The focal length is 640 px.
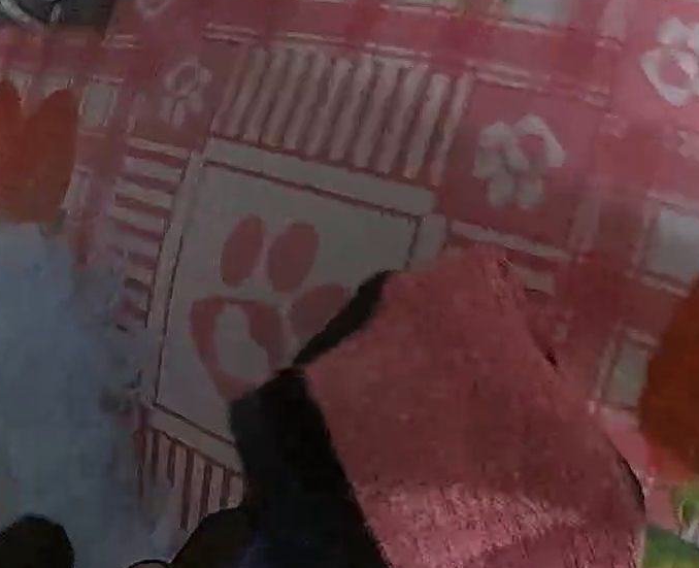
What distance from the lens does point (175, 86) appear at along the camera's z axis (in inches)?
6.54

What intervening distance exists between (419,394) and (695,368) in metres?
0.053

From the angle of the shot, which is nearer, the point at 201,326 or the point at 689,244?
the point at 689,244

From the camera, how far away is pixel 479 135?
0.128 metres

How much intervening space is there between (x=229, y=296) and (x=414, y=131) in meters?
0.059

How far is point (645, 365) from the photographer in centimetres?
11.1

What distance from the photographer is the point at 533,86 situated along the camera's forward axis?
0.405 ft

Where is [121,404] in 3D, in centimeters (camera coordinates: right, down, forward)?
(-6.6, 3.3, 17.0)

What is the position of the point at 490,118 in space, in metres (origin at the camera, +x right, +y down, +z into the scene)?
(0.028, -0.035, 0.127)

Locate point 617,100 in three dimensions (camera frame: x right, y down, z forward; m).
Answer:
(0.052, -0.038, 0.116)

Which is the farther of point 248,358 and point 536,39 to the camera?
point 248,358

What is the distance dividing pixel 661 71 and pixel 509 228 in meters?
0.045

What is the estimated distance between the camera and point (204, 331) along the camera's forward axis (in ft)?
0.514

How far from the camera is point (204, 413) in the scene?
157 millimetres

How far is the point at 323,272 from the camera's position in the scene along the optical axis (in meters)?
0.142

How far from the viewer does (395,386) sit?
11.1cm

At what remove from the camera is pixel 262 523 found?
101mm

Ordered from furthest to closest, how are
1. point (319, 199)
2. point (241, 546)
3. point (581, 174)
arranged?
1. point (319, 199)
2. point (581, 174)
3. point (241, 546)

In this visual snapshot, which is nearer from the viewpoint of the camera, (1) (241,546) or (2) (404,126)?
(1) (241,546)

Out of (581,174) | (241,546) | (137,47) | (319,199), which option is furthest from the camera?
(137,47)

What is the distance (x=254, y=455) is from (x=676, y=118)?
10.4 centimetres
